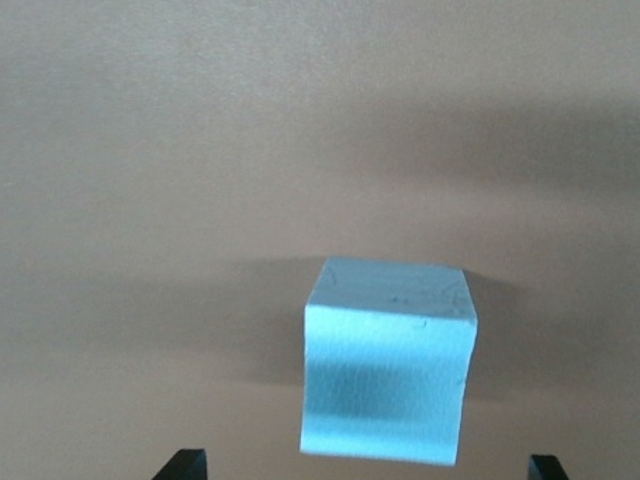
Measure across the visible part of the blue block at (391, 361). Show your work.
Real span ≈ 5.5 cm
Edge pixels: (304, 354), (468, 368)
Apparent span = √((468 - 304)² + (368 - 354)²) = 165 px
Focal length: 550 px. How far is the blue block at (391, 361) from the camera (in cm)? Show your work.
Depth = focal length · real span / apparent span = 550 · 5.5 / 165 = 18.3 cm
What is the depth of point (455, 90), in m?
0.214
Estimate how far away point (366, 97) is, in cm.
21.6
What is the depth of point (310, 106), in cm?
21.7
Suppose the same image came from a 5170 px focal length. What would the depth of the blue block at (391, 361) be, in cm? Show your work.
Depth = focal length · real span / apparent span = 5170 · 5.5 / 165 = 172.3 cm
